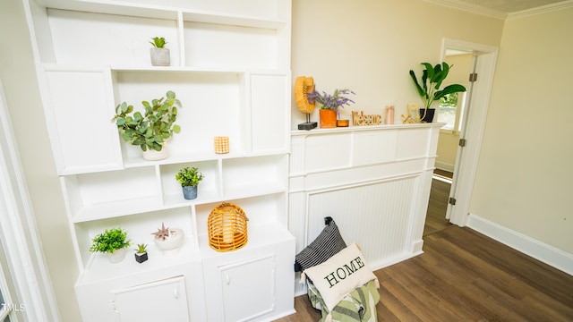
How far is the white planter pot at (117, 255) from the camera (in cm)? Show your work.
Edges: (108, 258), (126, 250)
Real size ≈ 11.6 cm
Size in pixels = √((126 - 108)² + (258 - 250)²) = 20 px
Focal length ≈ 260 px
Depth = focal length · real size / size in pixels = 260 · 11.6 / 20 = 150.8 cm
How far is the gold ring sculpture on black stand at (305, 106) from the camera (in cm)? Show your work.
Edges: (303, 75), (307, 130)
Real size ≈ 37.5 cm
Size in pixels = √((307 - 303)² + (130 - 75)²) = 55 px
Depth = focal length · real size / size in pixels = 260 · 37.5 / 55 = 177.3 cm
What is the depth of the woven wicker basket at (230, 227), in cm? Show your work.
Edges: (227, 202), (227, 251)
Real size ≈ 31.8 cm
Size in pixels = 251 - 202 = 49 px
Depth = focal length · real size / size in pixels = 260 · 31.8 / 49 = 168.7 cm
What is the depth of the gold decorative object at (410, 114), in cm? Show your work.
Edges: (410, 103), (410, 123)
Real size ≈ 19.4 cm
Size in pixels = 123 - 103 = 20 px
Depth = focal length · real size / size in pixels = 260 · 19.4 / 20 = 252.2 cm
